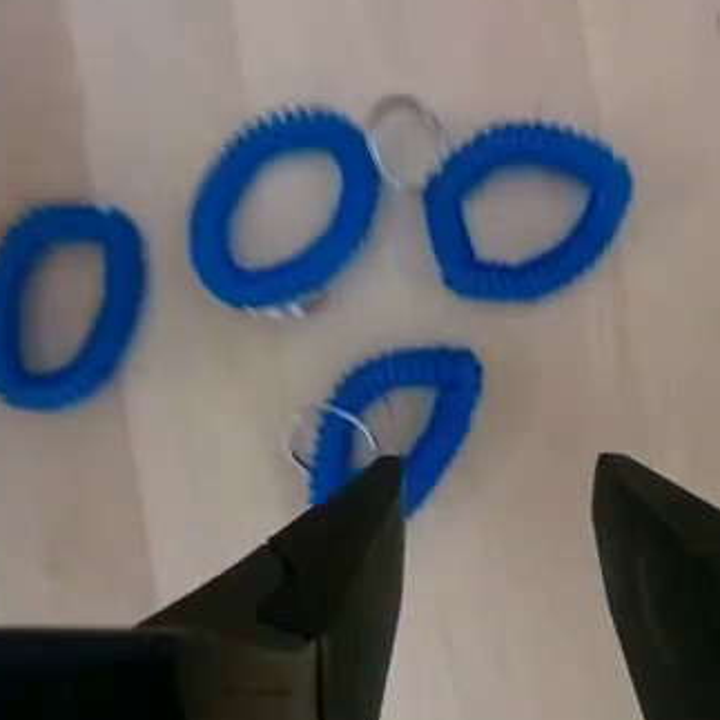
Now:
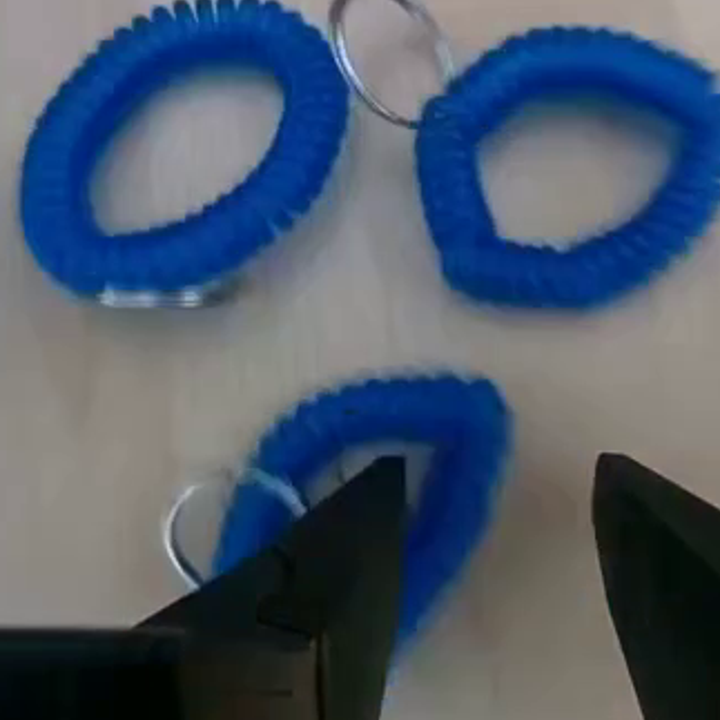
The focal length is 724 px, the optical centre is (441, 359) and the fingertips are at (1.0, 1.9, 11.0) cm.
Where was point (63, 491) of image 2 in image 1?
[226, 419]
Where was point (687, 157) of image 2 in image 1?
[594, 205]
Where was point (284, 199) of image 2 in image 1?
[345, 244]
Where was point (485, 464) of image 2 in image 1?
[468, 401]
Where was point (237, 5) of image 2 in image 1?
[309, 117]
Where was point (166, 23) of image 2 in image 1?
[266, 131]
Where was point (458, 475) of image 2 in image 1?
[451, 408]
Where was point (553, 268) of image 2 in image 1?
[509, 279]
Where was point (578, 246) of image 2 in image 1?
[525, 264]
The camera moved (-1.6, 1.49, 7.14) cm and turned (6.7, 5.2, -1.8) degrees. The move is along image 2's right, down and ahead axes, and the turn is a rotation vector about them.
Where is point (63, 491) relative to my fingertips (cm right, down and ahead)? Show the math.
Match in image 1: (226, 419)
Lens distortion: small
With the camera's turn undone = (226, 419) rotated by (-6.7, -5.2, 1.8) degrees = (145, 501)
Disparity in x = 145 - 63 = 82 px
Pixels from centre = 145 - 441 = -296 px
Depth = (focal length * move right - pixels from centre * move ahead) / disparity = (724 * (-1.6) - (-296) * 7.14) / 82 = (-1158.4 - (-2113.44)) / 82 = 955.04 / 82 = 11.6 cm
Right of the camera = (x - centre x) * depth / focal length = (63 - 441) * 11.6 / 724 = -6.1 cm
Down from the camera = (y - centre y) * depth / focal length = (491 - 359) * 11.6 / 724 = 2.1 cm
Offset = (right, down, depth) - fingertips = (-6.1, 2.1, 11.6) - (1.0, 1.9, 11.0) = (-7.1, 0.2, 0.6) cm
If I closed now, would that point be between the fingertips? no
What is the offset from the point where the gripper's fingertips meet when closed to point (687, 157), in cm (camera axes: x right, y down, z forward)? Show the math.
Match in image 1: (594, 205)
Lens distortion: small
With the camera's turn undone = (594, 205) rotated by (-6.7, -5.2, 1.8) degrees = (528, 297)
Disparity in x = 528 - 687 = -159 px
Pixels from centre = 528 - 441 = 87 px
Depth = (focal length * move right - pixels from centre * move ahead) / disparity = (724 * (-1.6) - 87 * 7.14) / (-159) = (-1158.4 - 621.18) / (-159) = -1779.58 / (-159) = 11.2 cm
Right of the camera = (x - centre x) * depth / focal length = (687 - 441) * 11.2 / 724 = 3.8 cm
Down from the camera = (y - centre y) * depth / focal length = (157 - 359) * 11.2 / 724 = -3.1 cm
Offset = (right, down, depth) - fingertips = (3.8, -3.1, 11.2) - (1.0, 1.9, 11.0) = (2.8, -5.0, 0.2) cm
If I closed now, would that point be between the fingertips? no
